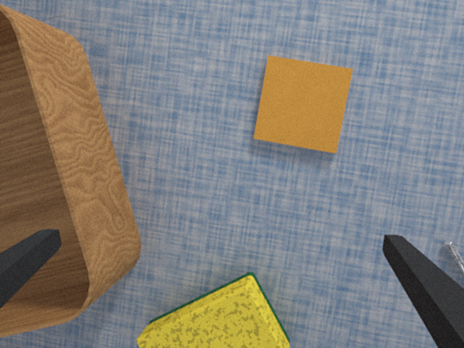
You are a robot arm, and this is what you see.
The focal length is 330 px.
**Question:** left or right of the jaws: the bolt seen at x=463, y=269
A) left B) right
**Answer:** B)

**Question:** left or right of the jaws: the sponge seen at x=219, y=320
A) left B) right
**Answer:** A)

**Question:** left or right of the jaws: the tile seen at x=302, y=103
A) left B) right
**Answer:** B)

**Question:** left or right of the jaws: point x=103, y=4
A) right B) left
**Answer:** B)

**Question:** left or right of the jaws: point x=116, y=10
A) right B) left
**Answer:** B)

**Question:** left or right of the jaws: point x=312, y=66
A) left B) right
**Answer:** B)

